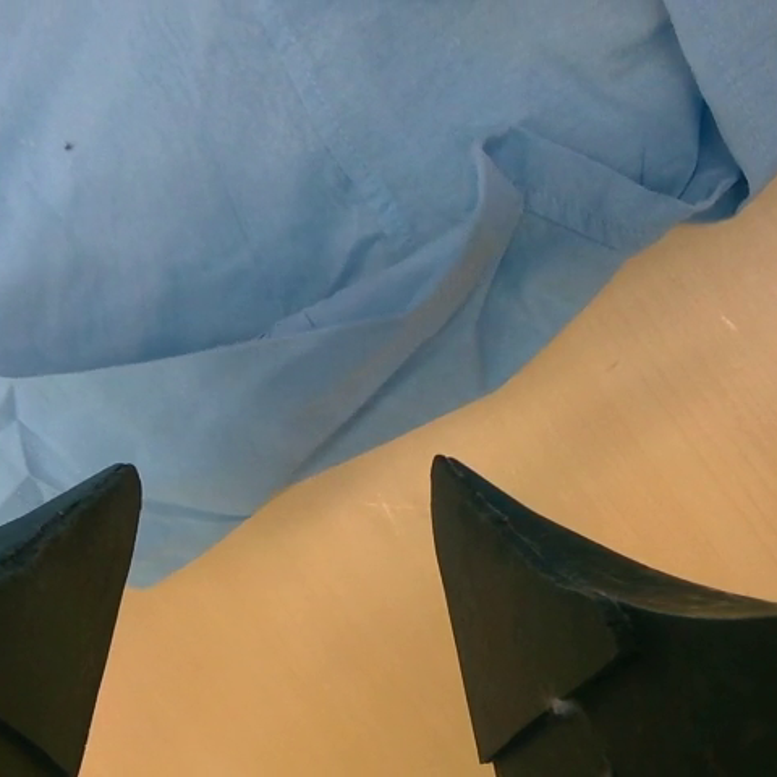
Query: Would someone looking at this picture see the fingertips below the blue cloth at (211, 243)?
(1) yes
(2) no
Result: (1)
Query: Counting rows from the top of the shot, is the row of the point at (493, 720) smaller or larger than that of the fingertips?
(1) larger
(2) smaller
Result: (1)
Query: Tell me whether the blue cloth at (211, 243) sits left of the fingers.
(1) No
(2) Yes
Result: (2)
